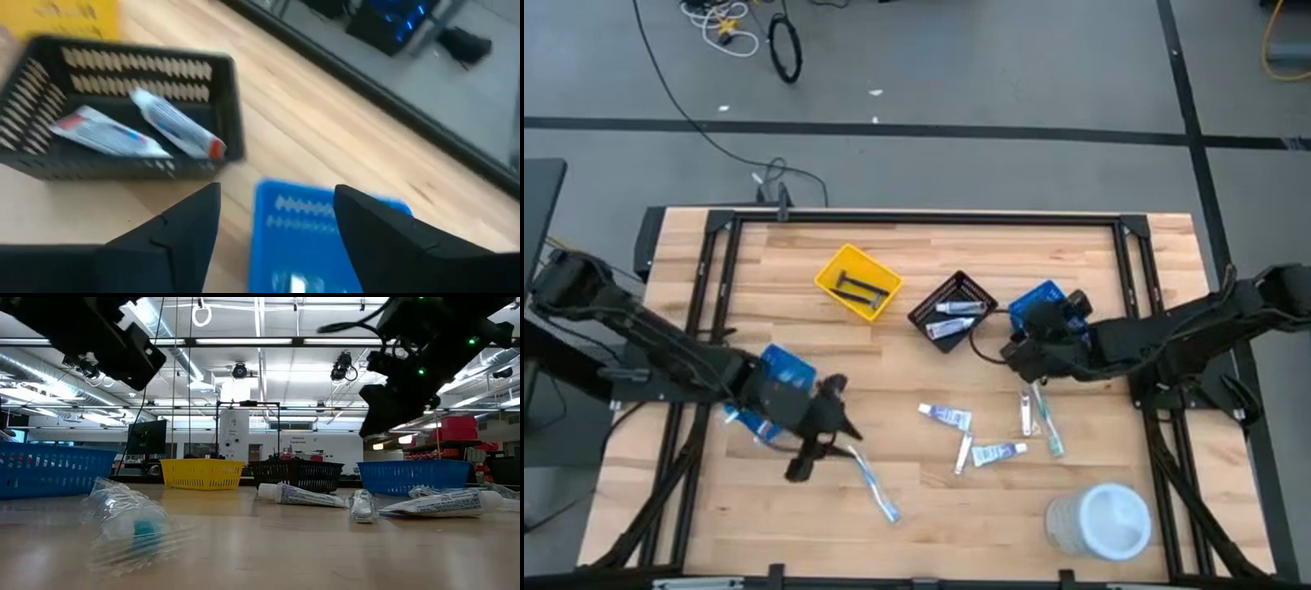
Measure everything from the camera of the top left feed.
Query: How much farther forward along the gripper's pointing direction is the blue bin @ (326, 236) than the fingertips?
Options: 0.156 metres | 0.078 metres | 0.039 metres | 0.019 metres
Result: 0.078 metres
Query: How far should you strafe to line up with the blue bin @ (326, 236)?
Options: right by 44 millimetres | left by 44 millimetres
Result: right by 44 millimetres
